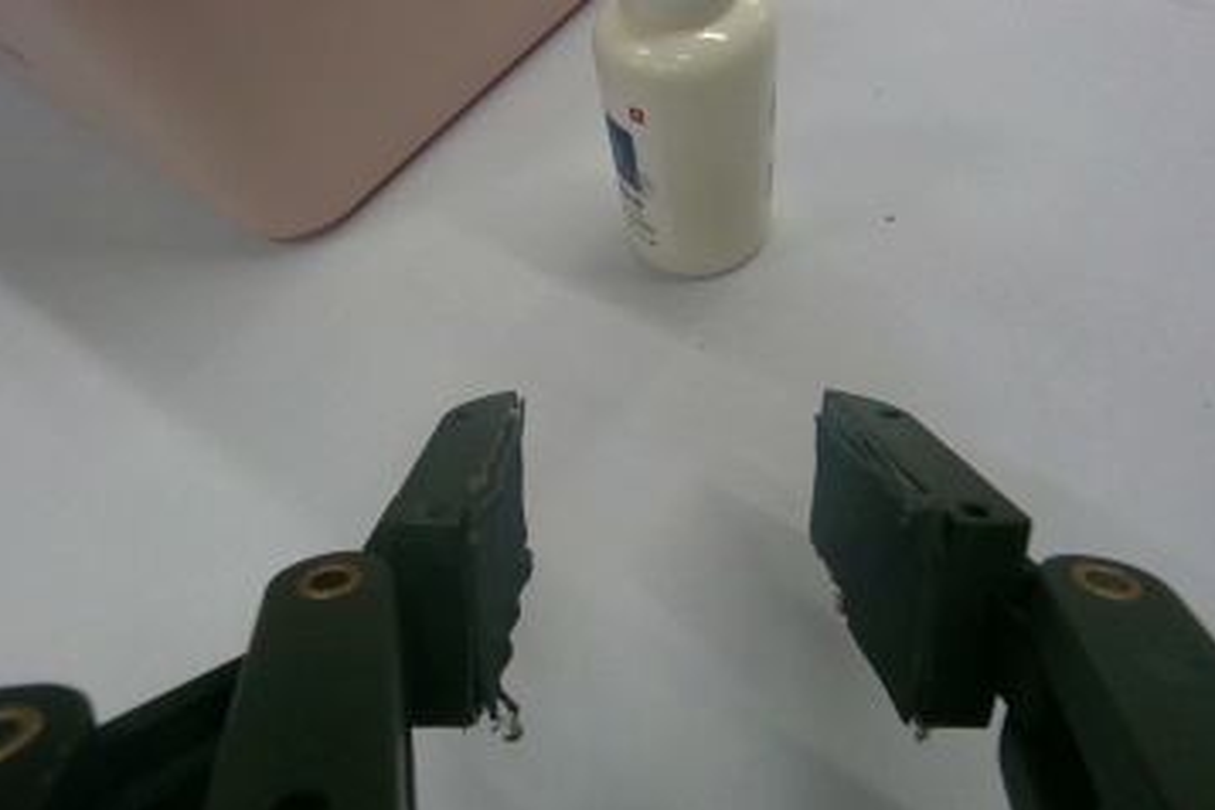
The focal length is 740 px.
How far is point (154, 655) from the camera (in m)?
0.138
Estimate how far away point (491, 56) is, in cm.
19.0
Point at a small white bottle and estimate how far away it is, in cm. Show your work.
Location: (689, 131)
Opposite edges: (610, 139), (774, 139)
Apparent size = 774 - 610 = 164 px
Real size ≈ 3.0 cm
Distance = focal length * real size / apparent size = 740 * 3.0 / 164 = 13.5 cm
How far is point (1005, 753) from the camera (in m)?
0.069
